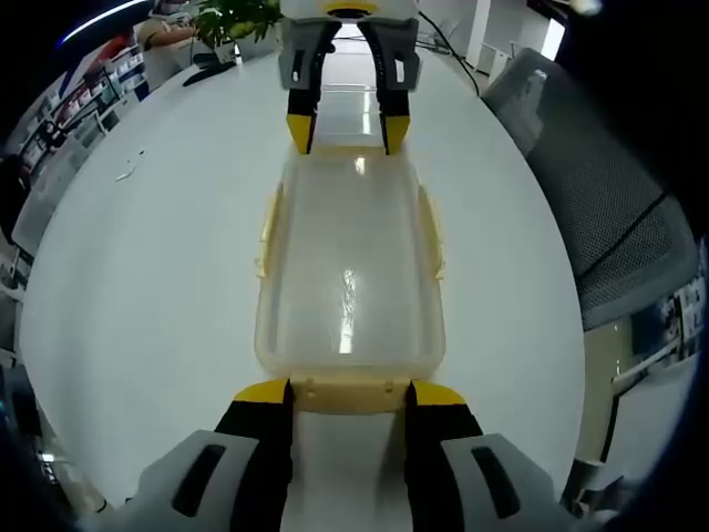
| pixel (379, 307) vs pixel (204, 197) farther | pixel (204, 197) |
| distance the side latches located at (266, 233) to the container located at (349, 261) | 5 cm |
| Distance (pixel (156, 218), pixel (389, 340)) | 24 cm |
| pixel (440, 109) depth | 25 cm |
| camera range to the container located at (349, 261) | 14 cm |
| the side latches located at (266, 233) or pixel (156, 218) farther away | pixel (156, 218) |
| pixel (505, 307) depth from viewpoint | 14 cm |
